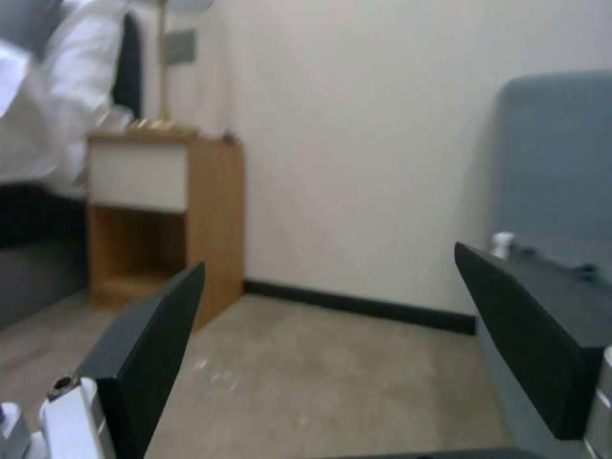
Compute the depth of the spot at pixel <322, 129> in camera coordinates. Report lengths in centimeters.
108.9 centimeters
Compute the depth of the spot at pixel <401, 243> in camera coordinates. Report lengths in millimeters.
1041 millimeters
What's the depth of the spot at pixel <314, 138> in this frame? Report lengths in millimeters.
1100 millimeters
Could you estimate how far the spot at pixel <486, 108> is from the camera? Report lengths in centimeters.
92.8 centimeters
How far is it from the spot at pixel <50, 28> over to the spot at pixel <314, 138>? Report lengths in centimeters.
94.9 centimeters
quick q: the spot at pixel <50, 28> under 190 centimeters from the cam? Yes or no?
yes
